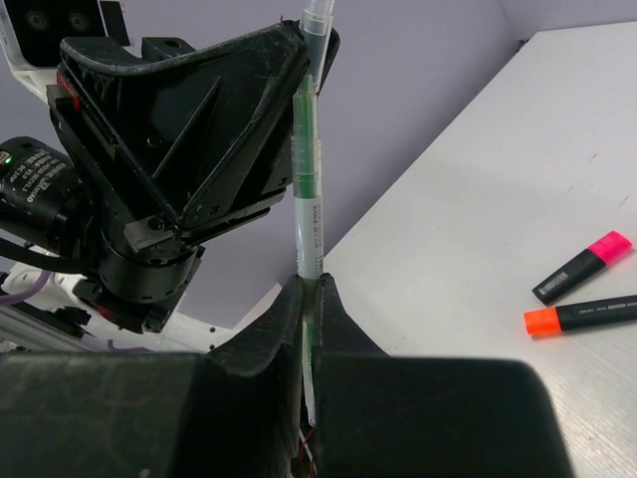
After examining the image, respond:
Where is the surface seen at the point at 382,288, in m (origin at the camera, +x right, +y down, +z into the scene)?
(0.085, 0.080, 0.601)

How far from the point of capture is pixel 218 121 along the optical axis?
0.14 meters

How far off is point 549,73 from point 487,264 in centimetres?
38.9

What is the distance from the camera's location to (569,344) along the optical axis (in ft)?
1.26

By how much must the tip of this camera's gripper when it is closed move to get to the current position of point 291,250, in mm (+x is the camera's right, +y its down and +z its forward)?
(-65, 9, 622)

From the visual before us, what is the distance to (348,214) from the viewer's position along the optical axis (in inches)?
31.25

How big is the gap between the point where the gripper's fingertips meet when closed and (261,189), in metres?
0.05

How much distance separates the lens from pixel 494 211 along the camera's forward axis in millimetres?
552

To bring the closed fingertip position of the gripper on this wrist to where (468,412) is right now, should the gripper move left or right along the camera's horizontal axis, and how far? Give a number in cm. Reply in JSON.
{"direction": "right", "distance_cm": 1.7}

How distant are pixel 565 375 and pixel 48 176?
0.45 meters

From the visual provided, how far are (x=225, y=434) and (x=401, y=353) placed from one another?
49.4 centimetres

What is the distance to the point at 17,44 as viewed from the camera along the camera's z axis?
0.18 metres

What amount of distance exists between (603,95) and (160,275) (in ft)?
2.08

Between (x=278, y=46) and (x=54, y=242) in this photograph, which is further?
(x=54, y=242)

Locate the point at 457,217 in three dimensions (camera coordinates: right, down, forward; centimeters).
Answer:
(19.7, -2.8, 59.0)

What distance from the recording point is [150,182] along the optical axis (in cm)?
14.9

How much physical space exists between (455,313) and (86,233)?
414 millimetres

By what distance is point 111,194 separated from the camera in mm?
166

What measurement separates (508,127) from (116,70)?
0.63 metres

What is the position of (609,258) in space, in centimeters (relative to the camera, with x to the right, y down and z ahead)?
(29.4, 2.3, 40.2)

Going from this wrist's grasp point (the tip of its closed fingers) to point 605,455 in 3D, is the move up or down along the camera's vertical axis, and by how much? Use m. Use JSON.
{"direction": "down", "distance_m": 0.161}

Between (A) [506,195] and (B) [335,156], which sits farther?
(B) [335,156]

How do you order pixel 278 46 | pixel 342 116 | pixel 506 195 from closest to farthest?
pixel 278 46
pixel 506 195
pixel 342 116

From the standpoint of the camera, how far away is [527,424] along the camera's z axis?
30 millimetres

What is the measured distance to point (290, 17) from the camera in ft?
2.03

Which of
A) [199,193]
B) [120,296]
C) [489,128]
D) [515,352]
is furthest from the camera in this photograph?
[489,128]

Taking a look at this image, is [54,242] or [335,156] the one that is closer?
[54,242]
